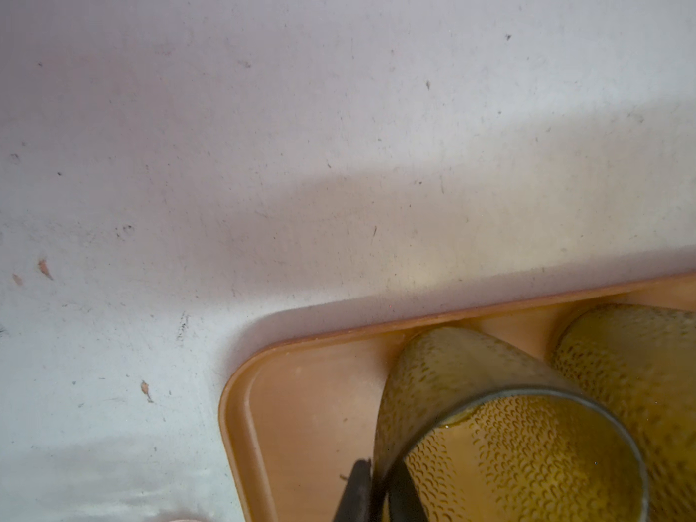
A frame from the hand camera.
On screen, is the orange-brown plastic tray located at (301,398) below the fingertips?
No.
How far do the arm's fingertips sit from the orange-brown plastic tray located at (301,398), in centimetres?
Approx. 7 cm.
